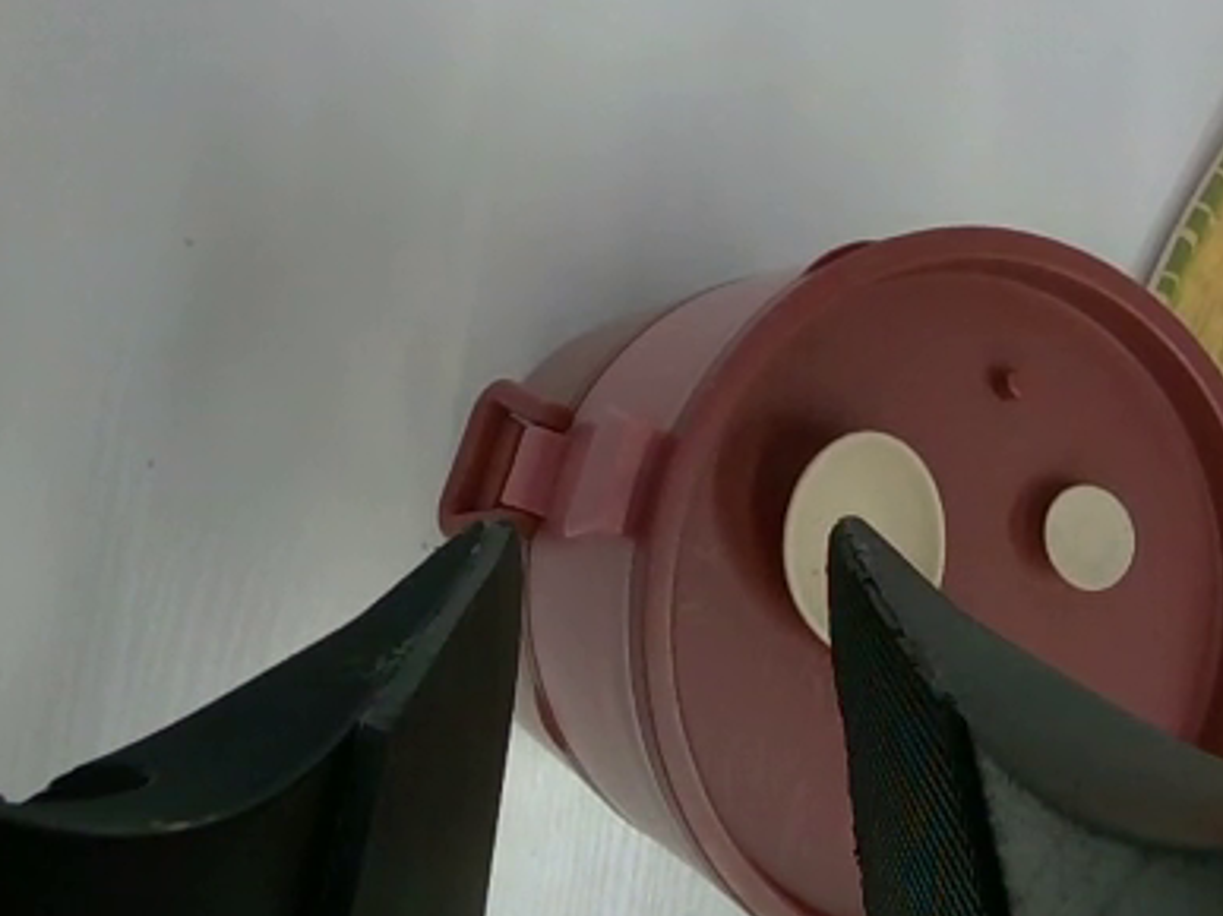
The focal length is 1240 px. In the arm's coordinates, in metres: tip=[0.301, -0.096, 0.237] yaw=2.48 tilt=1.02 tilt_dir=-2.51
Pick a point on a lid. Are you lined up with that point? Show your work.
Lid: at (1088, 450)
Where the gripper would land if it went straight down: (365, 521)
Offset right in the picture ≈ 0.120 m
Offset up in the picture ≈ 0.016 m
Picture right, in the arm's axes = (cos(yaw), sin(yaw)) = (cos(2.48), sin(2.48)) = (-0.789, 0.614)
Picture up, in the arm's axes = (-sin(yaw), cos(yaw)) = (-0.614, -0.789)
Move = offset right × picture right + offset up × picture up = 0.120 × (-0.789, 0.614) + 0.016 × (-0.614, -0.789) = (-0.105, 0.061) m
Goal = tip + move = (0.301, -0.096) + (-0.105, 0.061) = (0.196, -0.035) m
Length of the move = √((-0.105)² + 0.061²) = 0.121 m
Lined up (within 0.02 m)? 0.121 ≥ 0.02, so no
